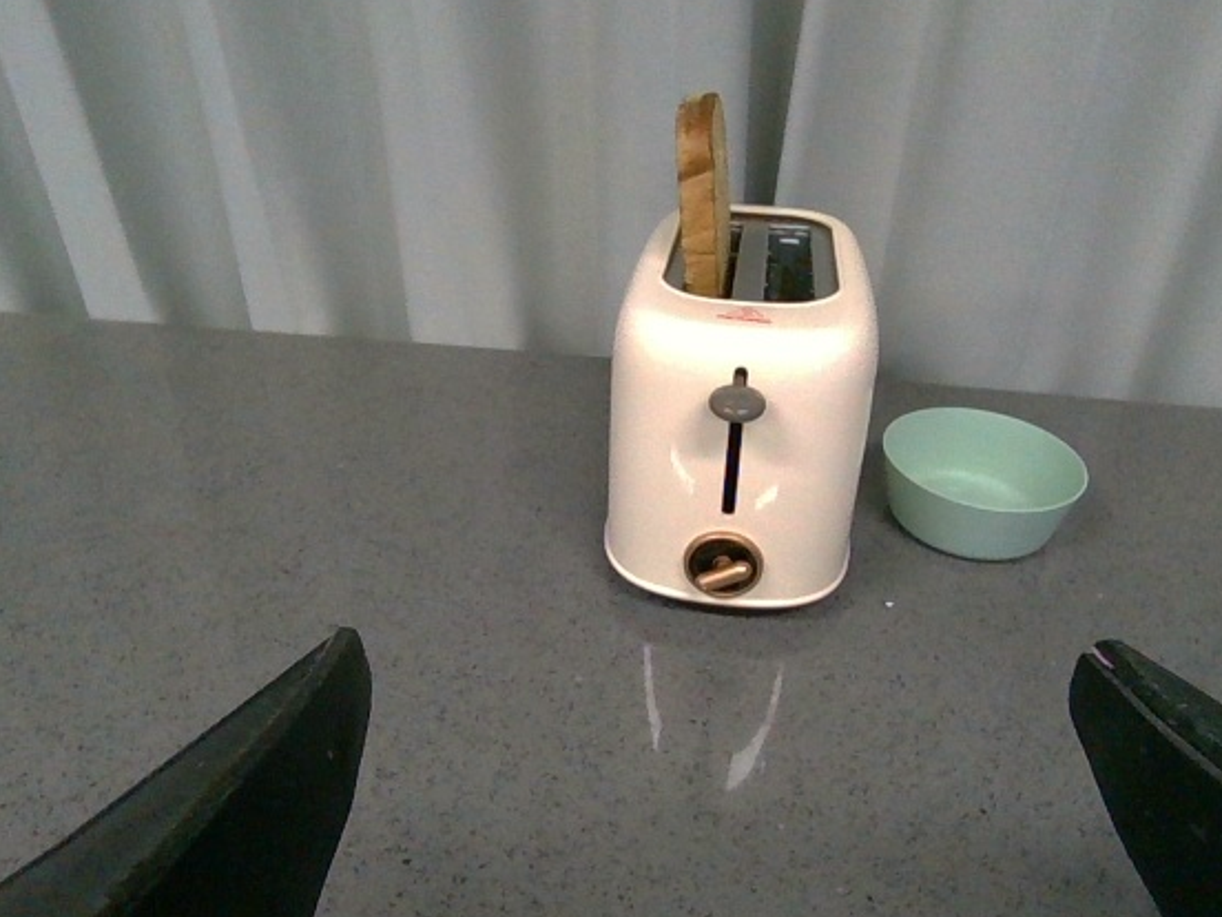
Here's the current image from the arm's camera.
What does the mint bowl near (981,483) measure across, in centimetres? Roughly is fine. 12 cm
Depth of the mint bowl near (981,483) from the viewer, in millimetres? 590 mm
